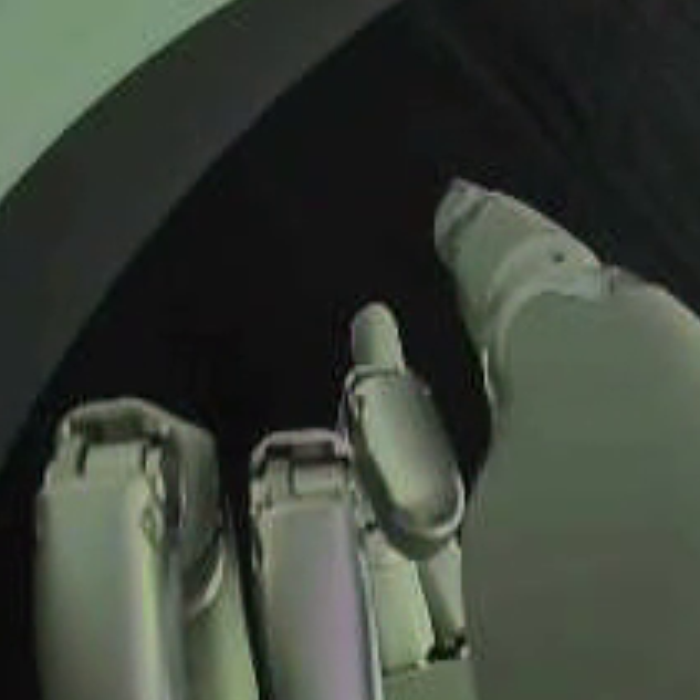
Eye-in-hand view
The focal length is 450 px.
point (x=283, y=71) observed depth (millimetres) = 315
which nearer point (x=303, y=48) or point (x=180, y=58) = point (x=180, y=58)
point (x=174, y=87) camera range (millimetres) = 228
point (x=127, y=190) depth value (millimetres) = 241
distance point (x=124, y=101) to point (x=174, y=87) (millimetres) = 34
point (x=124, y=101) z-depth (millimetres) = 201
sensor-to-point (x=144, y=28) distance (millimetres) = 175
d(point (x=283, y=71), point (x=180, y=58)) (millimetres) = 112
